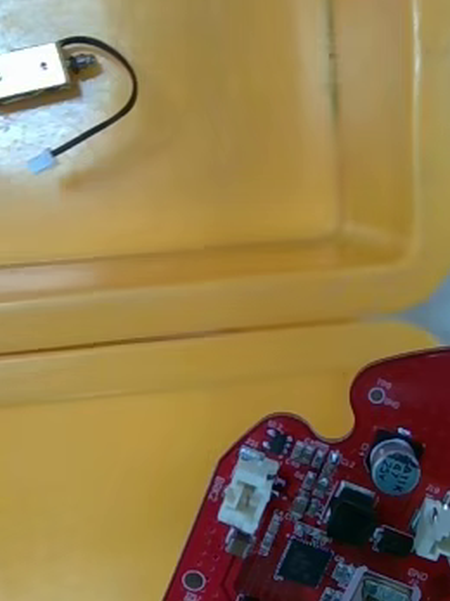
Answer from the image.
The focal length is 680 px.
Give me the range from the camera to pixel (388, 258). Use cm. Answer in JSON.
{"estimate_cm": 20.8}
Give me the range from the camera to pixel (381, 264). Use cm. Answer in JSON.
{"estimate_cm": 20.4}
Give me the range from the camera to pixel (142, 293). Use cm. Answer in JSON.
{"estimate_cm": 19.8}
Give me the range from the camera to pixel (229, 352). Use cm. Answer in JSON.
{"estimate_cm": 20.2}
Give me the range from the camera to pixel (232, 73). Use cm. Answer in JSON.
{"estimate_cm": 25.6}
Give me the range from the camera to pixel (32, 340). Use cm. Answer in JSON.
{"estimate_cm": 19.7}
